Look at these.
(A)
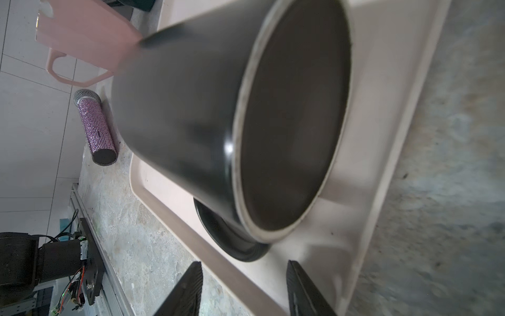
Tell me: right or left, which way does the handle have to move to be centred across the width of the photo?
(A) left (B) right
(B) right

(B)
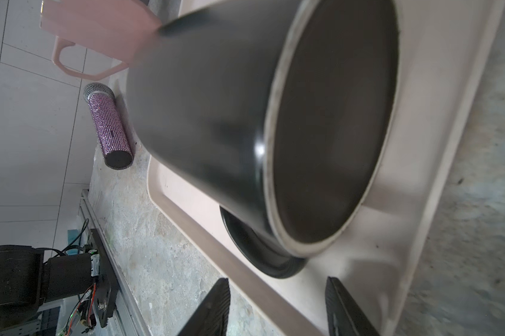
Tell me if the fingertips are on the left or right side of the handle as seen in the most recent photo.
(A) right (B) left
(A) right

